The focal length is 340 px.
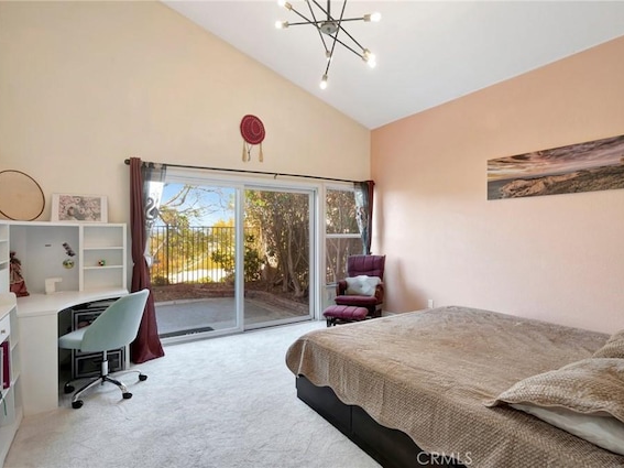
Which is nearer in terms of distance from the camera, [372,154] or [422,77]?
[422,77]

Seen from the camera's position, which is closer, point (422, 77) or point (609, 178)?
point (609, 178)

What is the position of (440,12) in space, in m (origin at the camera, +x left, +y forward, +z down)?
(-1.14, 3.05, -1.96)

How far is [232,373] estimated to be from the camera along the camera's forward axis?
3.15 metres

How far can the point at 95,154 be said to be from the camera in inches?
137

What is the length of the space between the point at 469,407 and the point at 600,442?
44cm

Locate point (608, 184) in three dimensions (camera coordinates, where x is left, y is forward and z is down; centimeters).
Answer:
(-254, 296, -42)

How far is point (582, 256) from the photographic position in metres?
3.12

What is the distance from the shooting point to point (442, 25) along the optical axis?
318cm

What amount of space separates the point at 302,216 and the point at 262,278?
3.52 ft

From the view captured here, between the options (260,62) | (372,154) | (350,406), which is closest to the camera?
(350,406)

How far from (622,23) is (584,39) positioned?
0.79 feet

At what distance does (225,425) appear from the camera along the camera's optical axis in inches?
91.3

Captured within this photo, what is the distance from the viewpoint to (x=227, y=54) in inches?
167

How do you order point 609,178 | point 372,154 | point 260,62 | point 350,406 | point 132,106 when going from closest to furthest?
point 350,406 → point 609,178 → point 132,106 → point 260,62 → point 372,154

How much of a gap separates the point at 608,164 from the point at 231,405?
3.68 metres

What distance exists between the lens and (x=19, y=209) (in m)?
3.07

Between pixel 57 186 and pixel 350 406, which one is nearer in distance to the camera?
pixel 350 406

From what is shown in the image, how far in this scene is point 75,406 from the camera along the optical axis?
2513 mm

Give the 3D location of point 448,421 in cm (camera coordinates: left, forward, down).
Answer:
(-61, 153, 83)

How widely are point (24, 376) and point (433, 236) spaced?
14.0 ft

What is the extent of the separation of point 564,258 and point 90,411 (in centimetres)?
418

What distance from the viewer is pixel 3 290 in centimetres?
270
